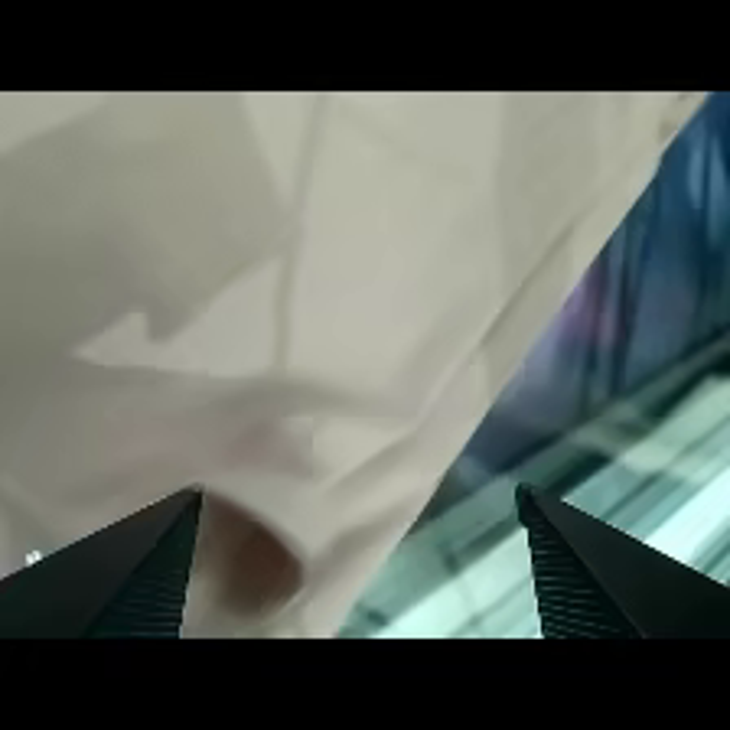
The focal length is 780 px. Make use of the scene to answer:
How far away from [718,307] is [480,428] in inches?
7.71

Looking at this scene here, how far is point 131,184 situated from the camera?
19.7 cm

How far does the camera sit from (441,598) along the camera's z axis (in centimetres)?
31.3

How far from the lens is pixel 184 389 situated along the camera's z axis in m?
0.218

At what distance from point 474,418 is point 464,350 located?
0.029 meters

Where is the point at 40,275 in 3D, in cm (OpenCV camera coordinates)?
(-7.2, -2.5, 18.8)

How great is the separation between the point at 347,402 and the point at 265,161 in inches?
3.26

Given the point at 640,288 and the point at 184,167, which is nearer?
the point at 184,167

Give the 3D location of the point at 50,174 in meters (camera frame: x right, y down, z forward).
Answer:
(-0.068, -0.048, 0.185)

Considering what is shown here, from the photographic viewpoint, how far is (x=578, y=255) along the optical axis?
330mm

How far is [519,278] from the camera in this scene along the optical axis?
30.7 cm

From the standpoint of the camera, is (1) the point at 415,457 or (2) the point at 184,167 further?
(1) the point at 415,457

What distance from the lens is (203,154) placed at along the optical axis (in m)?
0.208

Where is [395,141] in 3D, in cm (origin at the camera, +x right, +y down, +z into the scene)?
(1.8, -7.6, 25.1)

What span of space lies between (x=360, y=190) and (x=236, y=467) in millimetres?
94

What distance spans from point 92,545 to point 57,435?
112mm

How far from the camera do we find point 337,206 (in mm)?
240

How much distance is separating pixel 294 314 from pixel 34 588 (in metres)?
0.162

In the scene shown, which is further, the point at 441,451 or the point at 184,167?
the point at 441,451

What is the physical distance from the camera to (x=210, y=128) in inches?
8.19

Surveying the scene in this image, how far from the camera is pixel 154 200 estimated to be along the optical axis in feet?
0.663
